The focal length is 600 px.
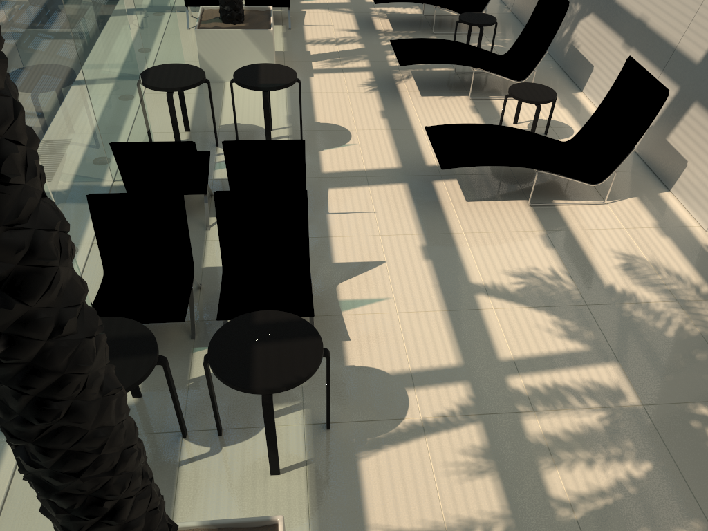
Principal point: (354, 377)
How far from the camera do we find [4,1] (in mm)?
4027

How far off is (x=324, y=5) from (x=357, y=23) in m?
1.12

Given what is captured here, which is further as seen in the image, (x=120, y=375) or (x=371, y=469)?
(x=371, y=469)

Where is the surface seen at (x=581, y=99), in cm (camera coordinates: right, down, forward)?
(310, -378, 819)

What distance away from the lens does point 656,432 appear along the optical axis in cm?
422

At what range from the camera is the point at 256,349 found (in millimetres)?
3561

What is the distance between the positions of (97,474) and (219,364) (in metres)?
2.20

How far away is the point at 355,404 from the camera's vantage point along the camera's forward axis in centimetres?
431

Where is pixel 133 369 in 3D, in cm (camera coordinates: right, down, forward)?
(-125, -5, 342)

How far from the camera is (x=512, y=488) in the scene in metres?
3.86

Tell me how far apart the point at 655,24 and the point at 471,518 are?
6609 mm

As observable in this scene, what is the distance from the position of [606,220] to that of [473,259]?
5.33 feet

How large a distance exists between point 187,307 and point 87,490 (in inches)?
131

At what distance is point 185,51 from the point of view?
29.3 ft

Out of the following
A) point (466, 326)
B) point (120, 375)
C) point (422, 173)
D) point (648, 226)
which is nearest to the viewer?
point (120, 375)

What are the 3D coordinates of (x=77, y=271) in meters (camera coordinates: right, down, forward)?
(-1.72, -0.66, 3.74)

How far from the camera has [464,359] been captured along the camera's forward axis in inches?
183

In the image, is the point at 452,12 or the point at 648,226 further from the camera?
the point at 452,12

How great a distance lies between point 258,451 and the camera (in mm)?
4003

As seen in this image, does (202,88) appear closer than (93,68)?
No

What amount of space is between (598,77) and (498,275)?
4494mm

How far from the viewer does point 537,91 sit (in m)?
7.02

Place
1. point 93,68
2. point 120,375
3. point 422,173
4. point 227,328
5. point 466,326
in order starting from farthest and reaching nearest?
point 422,173, point 93,68, point 466,326, point 227,328, point 120,375
